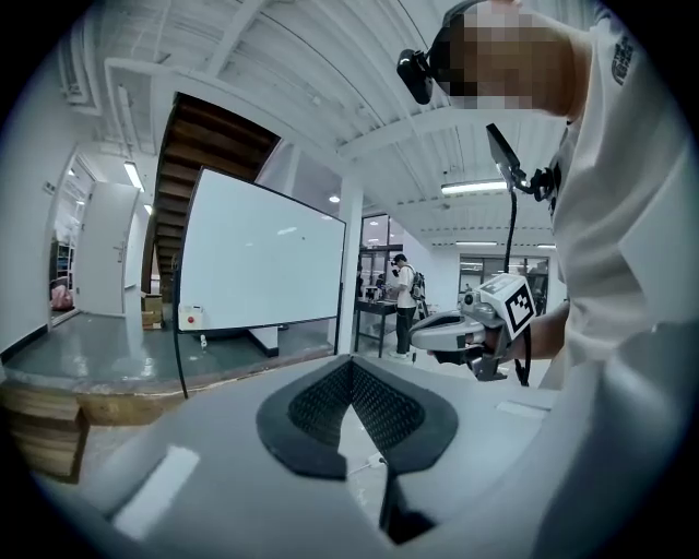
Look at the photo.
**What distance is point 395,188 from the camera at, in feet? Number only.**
9.2

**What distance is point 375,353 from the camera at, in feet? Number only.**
8.5

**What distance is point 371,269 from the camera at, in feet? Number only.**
18.0

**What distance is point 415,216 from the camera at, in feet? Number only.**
12.5

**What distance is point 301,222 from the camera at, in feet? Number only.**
3.9

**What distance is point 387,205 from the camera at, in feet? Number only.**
10.0

